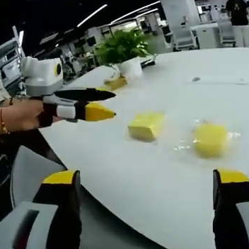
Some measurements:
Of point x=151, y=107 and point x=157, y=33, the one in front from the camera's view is point x=151, y=107.
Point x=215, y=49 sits 85.7 cm from the camera.
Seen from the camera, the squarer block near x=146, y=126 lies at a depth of 40.1 cm.
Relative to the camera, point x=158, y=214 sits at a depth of 23.8 cm.
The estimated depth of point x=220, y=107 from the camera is 38.3 cm.
